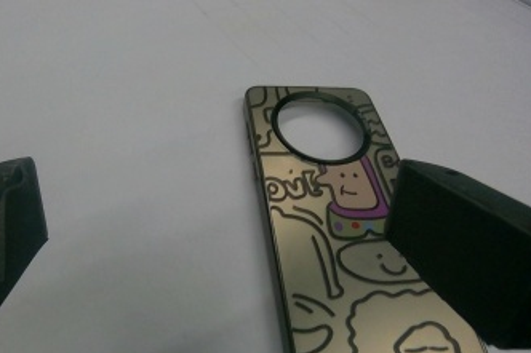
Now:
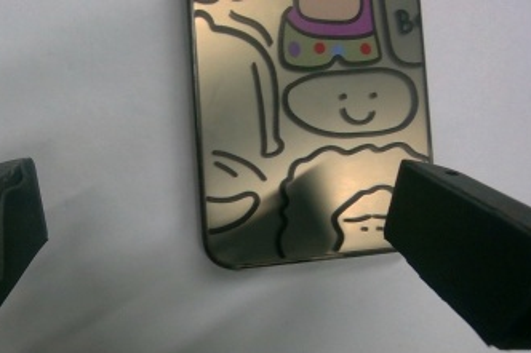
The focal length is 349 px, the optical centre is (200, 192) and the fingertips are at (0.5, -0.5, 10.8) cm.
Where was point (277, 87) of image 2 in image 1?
[332, 251]
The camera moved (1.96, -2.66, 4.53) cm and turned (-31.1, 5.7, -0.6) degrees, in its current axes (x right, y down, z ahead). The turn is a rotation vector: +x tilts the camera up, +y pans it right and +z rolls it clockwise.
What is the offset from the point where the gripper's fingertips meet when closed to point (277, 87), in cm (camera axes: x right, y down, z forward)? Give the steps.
In image 1: (332, 251)
Lens distortion: small
With the camera's turn undone = (332, 251) rotated by (31.1, -5.7, 0.6) degrees = (300, 57)
Disparity in y = 57 - 87 = -30 px
Pixels from centre = 57 - 192 = -135 px
Depth = (focal length * move down - pixels from centre * move ahead) / disparity = (349 * (-2.66) - (-135) * 4.53) / (-30) = (-928.34 - (-611.55)) / (-30) = -316.79 / (-30) = 10.6 cm
Right of the camera = (x - centre x) * depth / focal length = (277 - 200) * 10.6 / 349 = 2.3 cm
Down from the camera = (y - centre y) * depth / focal length = (87 - 192) * 10.6 / 349 = -3.2 cm
Offset = (right, down, depth) - fingertips = (2.3, -3.2, 10.6) - (0.5, -0.5, 10.8) = (1.8, -2.7, -0.2) cm
Is that point where the fingertips would close? no
